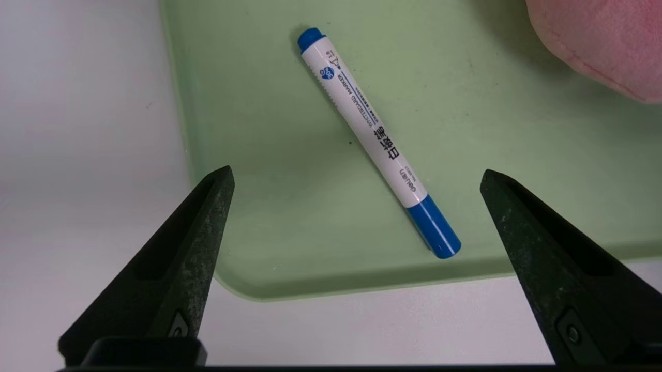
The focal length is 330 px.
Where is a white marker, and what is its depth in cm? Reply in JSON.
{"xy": [370, 136], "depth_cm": 17.5}
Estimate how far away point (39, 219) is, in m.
0.193
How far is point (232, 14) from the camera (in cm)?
17.4
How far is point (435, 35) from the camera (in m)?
0.181
